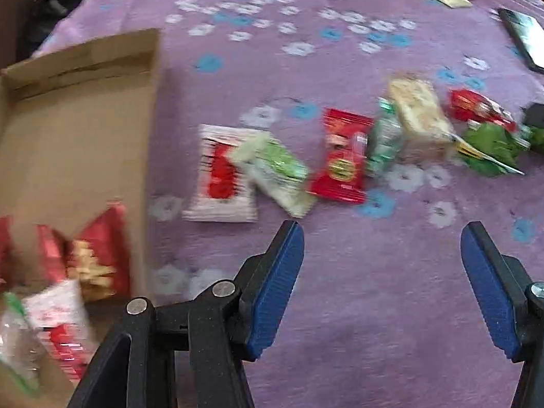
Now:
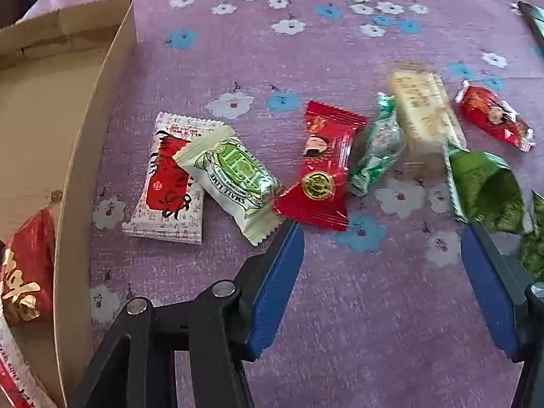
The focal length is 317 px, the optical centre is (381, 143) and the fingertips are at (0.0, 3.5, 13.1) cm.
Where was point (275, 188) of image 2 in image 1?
[309, 174]
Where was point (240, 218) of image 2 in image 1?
[285, 199]
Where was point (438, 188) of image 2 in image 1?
[434, 169]
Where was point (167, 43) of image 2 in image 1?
[195, 67]
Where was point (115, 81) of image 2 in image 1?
[153, 102]
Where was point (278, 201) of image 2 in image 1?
[313, 184]
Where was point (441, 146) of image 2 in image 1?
[434, 136]
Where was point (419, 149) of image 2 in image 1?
[417, 140]
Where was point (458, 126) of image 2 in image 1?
[447, 120]
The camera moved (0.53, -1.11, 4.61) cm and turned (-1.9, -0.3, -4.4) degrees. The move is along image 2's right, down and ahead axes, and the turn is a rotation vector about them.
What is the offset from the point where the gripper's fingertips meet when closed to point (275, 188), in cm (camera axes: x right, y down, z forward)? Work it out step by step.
Match in image 1: (309, 174)
Lens distortion: too large to triangulate
Depth by eye ~ 13.5 cm
Right of the camera ~ -4.8 cm
Down from the camera ~ 2.0 cm
From the fingertips = (right, down, depth) - fingertips = (-4.8, 2.0, 13.5) - (0.0, 3.5, 13.1) = (-4.8, -1.5, 0.4) cm
Would the fingertips close on that exact spot? maybe
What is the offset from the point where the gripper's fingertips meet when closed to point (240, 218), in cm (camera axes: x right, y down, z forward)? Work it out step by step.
Match in image 1: (285, 199)
Lens distortion: too large to triangulate
Depth by eye ~ 12.4 cm
Right of the camera ~ -6.1 cm
Down from the camera ~ 3.2 cm
From the fingertips = (right, down, depth) - fingertips = (-6.1, 3.2, 12.4) - (0.0, 3.5, 13.1) = (-6.1, -0.3, -0.7) cm
Would the fingertips close on that exact spot? no
